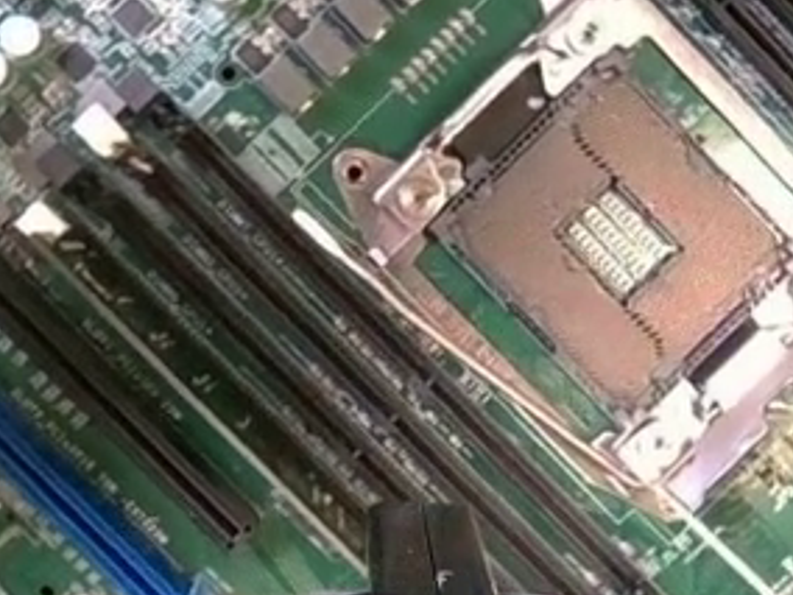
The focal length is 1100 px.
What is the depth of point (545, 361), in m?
0.23
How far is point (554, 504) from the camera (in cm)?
22.3
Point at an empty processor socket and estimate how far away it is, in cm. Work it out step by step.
Pixel: (615, 227)
Opposite edges: (519, 141), (717, 339)
Apparent size = sqrt((717 - 519)**2 + (339 - 141)**2) = 280 px
True size ~ 5.7 cm
Distance = focal length * true size / apparent size = 1100 * 5.7 / 280 = 22.4 cm
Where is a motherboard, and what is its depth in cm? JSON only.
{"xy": [280, 18], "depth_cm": 22.1}
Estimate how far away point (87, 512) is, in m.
0.22
